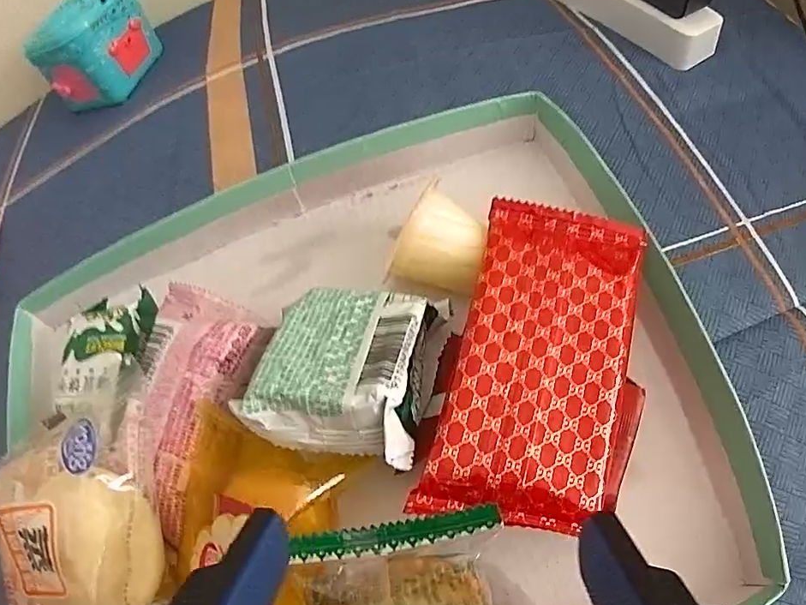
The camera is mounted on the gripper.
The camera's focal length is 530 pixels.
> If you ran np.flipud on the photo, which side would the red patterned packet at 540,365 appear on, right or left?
right
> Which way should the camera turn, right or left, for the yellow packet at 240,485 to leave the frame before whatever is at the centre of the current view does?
right
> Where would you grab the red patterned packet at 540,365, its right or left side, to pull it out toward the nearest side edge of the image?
right
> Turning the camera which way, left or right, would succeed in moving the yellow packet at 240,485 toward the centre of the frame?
left
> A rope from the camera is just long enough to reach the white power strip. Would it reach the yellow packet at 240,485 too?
yes
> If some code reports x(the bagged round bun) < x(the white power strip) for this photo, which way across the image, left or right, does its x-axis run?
right
